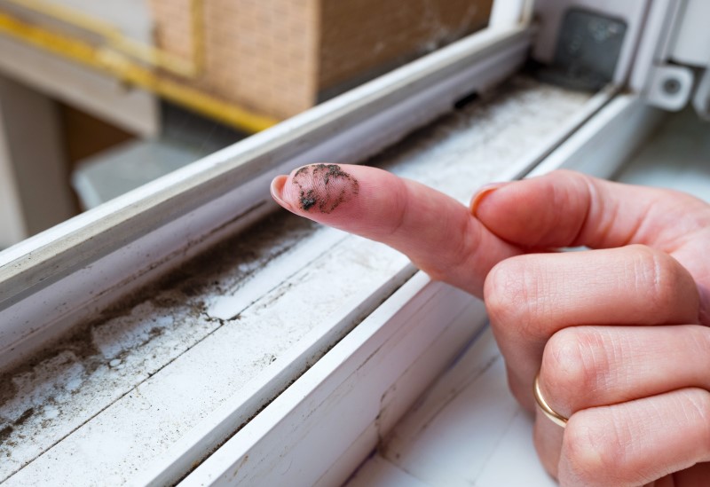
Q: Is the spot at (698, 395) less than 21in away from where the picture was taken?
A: yes
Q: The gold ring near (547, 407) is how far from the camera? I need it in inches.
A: approximately 9.2in
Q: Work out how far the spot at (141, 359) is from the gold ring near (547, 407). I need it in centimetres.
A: approximately 9.8cm
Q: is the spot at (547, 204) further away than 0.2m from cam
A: yes
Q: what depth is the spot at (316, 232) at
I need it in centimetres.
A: approximately 27.4cm
